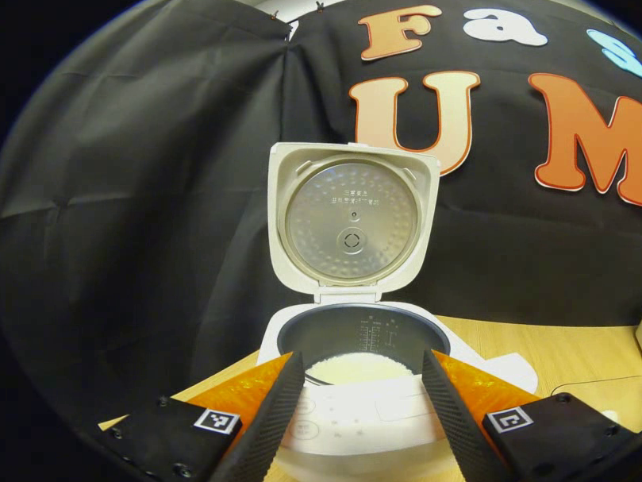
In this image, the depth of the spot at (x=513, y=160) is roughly 36.6 cm.
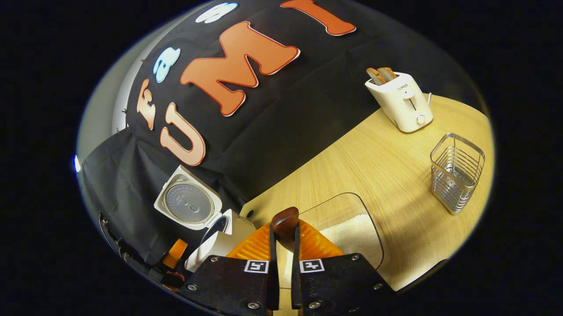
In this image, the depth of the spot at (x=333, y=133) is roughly 51.1 cm.
